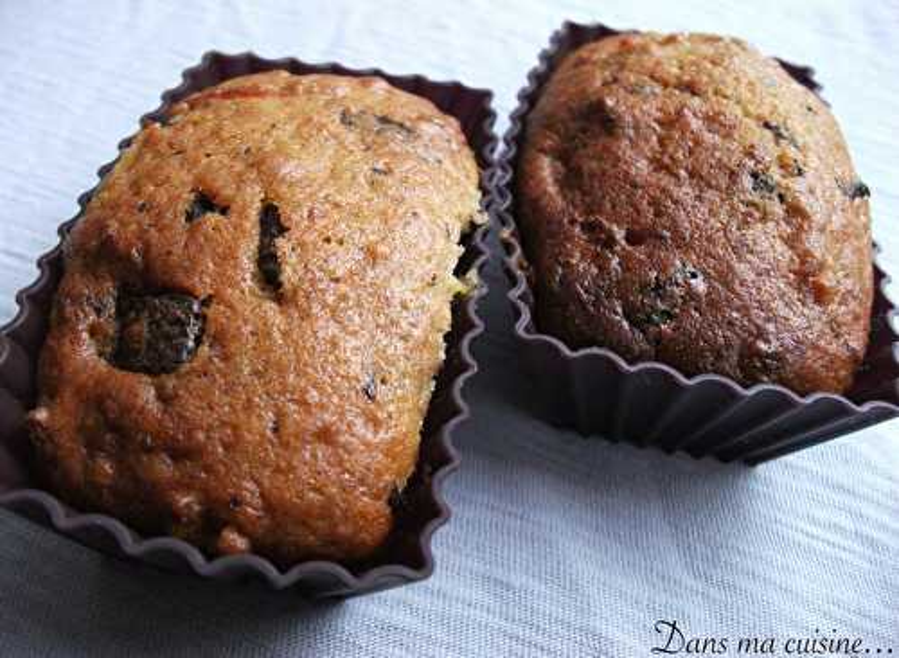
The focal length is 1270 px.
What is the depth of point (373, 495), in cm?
19.1
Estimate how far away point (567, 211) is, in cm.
22.5
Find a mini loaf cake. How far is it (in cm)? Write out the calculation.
Location: (258, 317)
Endpoints: (153, 533), (376, 80)
Apparent size = sqrt((376 - 153)^2 + (533 - 80)^2) = 505 px
Physical size: about 7.8 cm
Depth = focal length * physical size / apparent size = 1270 * 7.8 / 505 = 19.6 cm
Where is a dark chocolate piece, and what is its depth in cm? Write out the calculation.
Location: (268, 245)
Endpoints: (268, 204), (274, 290)
Apparent size = sqrt((274 - 268)^2 + (290 - 204)^2) = 86 px
Physical size: about 1.4 cm
Depth = focal length * physical size / apparent size = 1270 * 1.4 / 86 = 20.7 cm
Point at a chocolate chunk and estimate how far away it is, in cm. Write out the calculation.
Location: (157, 331)
Endpoints: (108, 358), (204, 315)
Apparent size = sqrt((204 - 108)^2 + (358 - 315)^2) = 105 px
Physical size: about 1.6 cm
Depth = focal length * physical size / apparent size = 1270 * 1.6 / 105 = 19.4 cm
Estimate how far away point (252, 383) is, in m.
0.19
